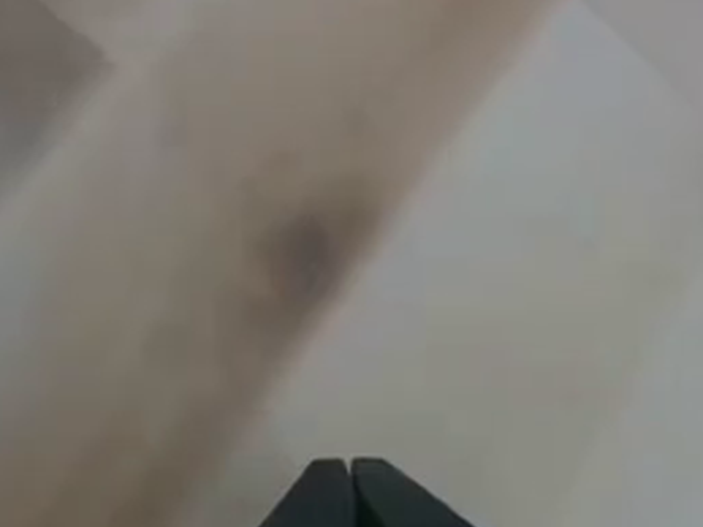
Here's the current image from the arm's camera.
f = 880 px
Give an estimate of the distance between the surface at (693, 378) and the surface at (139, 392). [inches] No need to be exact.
Around 3 inches, point to point.
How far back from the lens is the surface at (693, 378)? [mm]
Maybe 141 millimetres.
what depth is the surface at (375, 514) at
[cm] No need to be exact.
9 centimetres.
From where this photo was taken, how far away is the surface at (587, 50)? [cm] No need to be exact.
Approximately 15 centimetres.
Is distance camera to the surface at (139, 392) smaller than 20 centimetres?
yes
